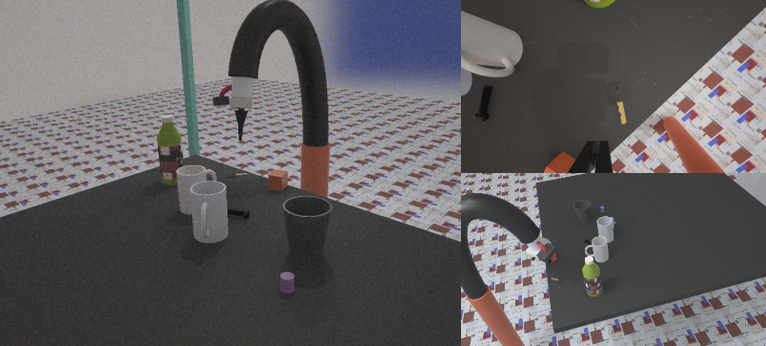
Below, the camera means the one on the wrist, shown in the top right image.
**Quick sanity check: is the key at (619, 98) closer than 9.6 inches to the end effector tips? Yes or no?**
Yes.

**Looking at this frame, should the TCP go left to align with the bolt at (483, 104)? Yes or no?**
Yes.

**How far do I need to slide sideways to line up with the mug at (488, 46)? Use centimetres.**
15.6 centimetres left.

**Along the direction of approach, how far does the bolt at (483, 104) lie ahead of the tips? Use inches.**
Roughly 5.4 inches.

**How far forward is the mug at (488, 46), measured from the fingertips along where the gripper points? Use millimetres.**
Roughly 91 millimetres.

